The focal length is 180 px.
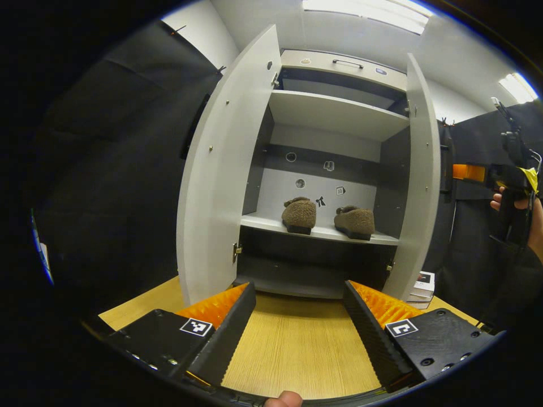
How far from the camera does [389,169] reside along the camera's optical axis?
1.907 feet

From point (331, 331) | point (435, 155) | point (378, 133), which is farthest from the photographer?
point (378, 133)

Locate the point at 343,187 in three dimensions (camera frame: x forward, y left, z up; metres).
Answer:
(0.736, -0.308, 0.078)

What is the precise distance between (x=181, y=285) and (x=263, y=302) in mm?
485

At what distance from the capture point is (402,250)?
41.3 cm

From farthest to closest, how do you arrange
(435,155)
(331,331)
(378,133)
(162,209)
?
(162,209), (378,133), (331,331), (435,155)

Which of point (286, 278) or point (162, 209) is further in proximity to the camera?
point (162, 209)

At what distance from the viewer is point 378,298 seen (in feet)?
0.331

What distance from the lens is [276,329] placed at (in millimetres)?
467

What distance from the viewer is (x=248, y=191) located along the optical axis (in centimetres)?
58.9

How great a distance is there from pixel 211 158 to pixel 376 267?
0.670 meters

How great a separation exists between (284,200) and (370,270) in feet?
1.643

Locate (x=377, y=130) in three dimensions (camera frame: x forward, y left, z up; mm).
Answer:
(579, -409, 340)

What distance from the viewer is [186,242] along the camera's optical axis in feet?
0.812

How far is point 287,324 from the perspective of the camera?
49.8cm

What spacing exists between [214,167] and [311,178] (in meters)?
0.523

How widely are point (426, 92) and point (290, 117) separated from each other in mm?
536

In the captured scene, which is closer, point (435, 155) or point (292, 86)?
point (435, 155)

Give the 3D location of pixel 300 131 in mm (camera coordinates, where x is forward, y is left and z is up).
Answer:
(728, -116, 356)

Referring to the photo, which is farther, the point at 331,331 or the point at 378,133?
the point at 378,133

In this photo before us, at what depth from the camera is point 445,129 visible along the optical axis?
73.5 centimetres

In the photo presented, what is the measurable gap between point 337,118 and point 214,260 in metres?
0.664

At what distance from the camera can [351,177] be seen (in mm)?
725
